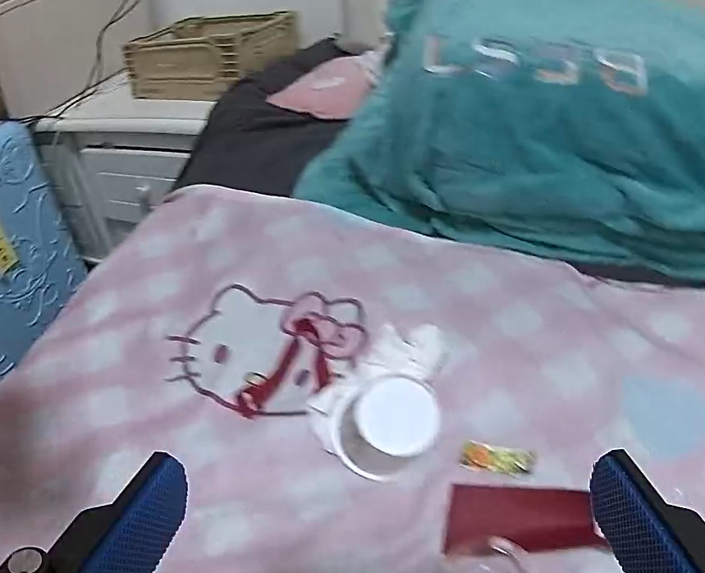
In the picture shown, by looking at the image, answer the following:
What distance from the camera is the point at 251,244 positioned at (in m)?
0.51

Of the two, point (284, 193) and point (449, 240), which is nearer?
point (449, 240)

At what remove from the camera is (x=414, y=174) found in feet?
1.63

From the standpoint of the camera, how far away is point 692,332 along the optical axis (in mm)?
387

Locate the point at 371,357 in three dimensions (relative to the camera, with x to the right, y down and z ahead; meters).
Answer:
(0.014, 0.052, 0.371)

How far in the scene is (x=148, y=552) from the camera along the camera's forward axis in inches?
3.41

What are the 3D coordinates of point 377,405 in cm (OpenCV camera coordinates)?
(1.5, 7.2, 30.0)

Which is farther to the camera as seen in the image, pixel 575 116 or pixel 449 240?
pixel 449 240

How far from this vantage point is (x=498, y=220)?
493 millimetres

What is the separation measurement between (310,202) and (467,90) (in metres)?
0.21

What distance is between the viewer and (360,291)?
44.8cm

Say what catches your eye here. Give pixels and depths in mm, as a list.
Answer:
- crumpled white tissue (411, 350): 374 mm
- white paper cup (391, 428): 295 mm
- small shiny wrapper (497, 456): 324 mm
- teal blanket (629, 148): 404 mm
- dark red card (522, 518): 288 mm

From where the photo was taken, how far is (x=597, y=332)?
15.26 inches

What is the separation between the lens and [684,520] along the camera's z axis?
0.07 meters

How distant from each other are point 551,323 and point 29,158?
1.00 m

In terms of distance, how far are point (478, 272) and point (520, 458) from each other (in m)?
0.20

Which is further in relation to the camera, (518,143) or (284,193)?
(284,193)

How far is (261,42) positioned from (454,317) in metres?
0.63
